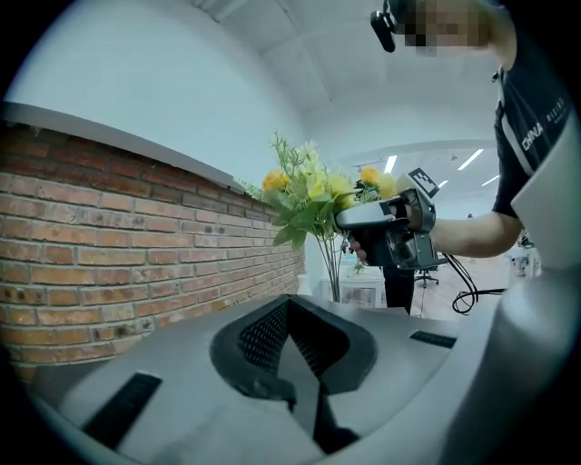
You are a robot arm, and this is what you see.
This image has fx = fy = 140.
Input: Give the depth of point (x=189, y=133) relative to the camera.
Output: 36.7 cm
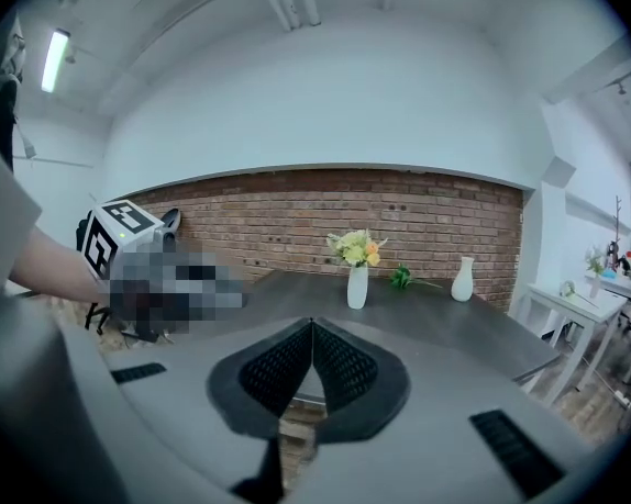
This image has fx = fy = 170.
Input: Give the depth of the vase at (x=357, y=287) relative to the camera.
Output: 64.1 cm
